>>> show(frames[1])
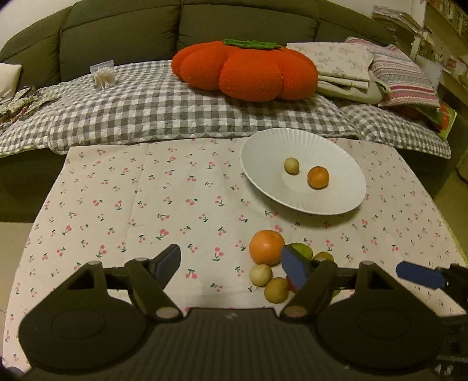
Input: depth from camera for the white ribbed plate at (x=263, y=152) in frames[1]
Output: 363mm
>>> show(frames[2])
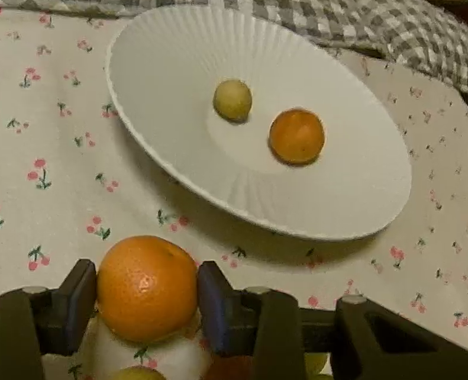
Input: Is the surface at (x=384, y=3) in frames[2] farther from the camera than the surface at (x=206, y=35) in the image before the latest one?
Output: no
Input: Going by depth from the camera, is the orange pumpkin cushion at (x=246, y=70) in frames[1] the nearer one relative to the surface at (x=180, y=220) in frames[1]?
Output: no
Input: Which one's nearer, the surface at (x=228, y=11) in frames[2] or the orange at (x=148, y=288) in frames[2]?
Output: the orange at (x=148, y=288) in frames[2]
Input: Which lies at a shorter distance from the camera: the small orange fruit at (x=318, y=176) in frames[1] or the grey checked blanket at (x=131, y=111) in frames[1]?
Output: the small orange fruit
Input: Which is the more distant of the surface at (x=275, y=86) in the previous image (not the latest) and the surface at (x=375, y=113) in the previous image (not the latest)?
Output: the surface at (x=375, y=113) in the previous image (not the latest)
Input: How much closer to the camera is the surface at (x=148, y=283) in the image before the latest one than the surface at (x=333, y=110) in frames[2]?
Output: 256mm
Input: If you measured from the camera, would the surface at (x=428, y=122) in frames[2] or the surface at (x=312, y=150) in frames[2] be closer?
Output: the surface at (x=312, y=150) in frames[2]
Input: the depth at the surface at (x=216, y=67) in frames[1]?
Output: 375mm
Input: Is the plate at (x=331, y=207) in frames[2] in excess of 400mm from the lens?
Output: no
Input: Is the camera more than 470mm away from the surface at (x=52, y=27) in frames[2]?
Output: no
